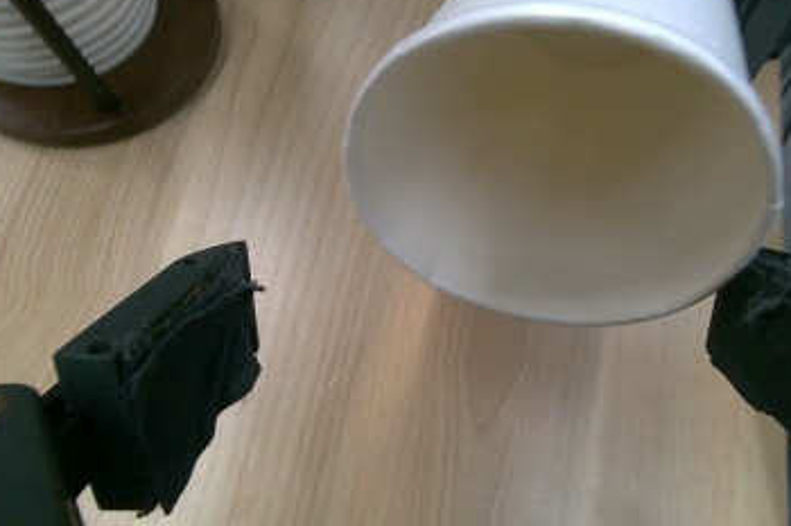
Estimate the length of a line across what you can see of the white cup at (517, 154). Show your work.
Actual size ≈ 6.6 cm
Endpoints: (344, 154), (778, 154)
Size in pixels = 778 − 344 = 434 px
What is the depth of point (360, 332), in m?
0.184
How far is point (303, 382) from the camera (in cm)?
17.6
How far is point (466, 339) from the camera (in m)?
0.189
